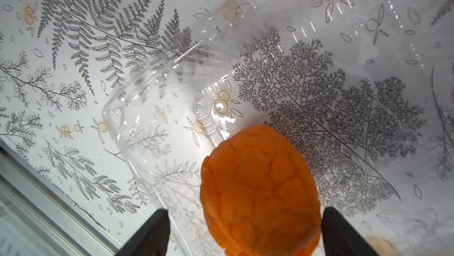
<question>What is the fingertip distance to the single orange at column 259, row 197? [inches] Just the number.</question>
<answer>0.6</answer>
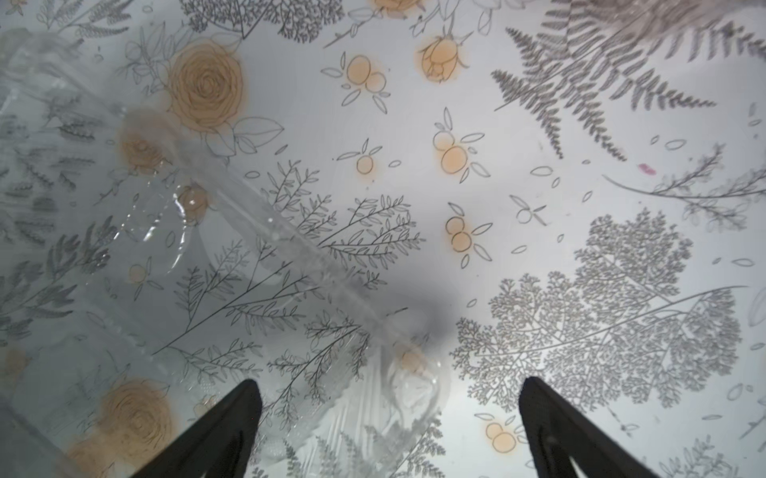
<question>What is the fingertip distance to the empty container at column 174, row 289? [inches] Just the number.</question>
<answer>4.9</answer>
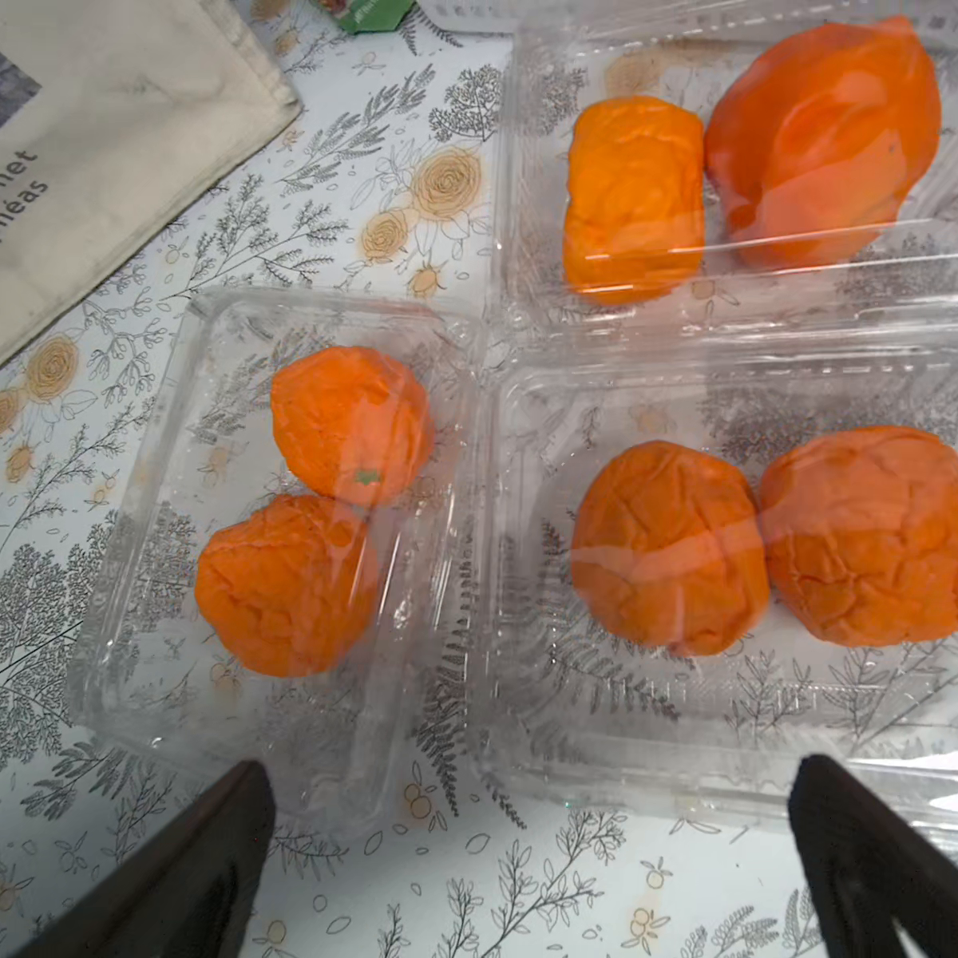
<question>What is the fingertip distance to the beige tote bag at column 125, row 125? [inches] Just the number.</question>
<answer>14.1</answer>
